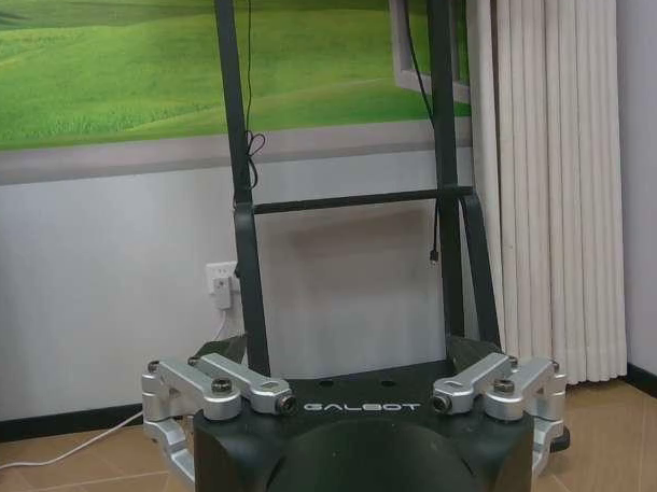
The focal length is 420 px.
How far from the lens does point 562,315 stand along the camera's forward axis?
43.70 inches

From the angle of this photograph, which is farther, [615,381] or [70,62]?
[615,381]

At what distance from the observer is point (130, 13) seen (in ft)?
3.412

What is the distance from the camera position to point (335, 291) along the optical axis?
1185 millimetres

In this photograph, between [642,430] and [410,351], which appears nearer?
[642,430]

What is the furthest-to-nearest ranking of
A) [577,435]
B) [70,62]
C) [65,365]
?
1. [65,365]
2. [70,62]
3. [577,435]

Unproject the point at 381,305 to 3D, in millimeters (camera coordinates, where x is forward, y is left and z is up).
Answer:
(1206, -152, -170)

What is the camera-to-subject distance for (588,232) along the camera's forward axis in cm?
109.0

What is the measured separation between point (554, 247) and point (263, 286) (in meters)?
0.777

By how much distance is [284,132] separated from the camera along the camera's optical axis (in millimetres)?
1120

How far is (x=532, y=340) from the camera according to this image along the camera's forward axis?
3.618 feet

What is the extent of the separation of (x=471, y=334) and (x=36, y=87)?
4.320ft

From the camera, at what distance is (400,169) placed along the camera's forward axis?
1169mm

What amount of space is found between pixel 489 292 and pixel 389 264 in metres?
0.318

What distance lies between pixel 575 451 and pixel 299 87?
1.079 metres

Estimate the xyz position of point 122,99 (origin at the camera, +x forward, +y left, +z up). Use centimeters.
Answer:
(106.1, 52.5, 37.3)

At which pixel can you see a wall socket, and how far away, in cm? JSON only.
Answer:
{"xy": [220, 281], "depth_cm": 111.6}

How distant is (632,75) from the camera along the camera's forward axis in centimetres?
104.7
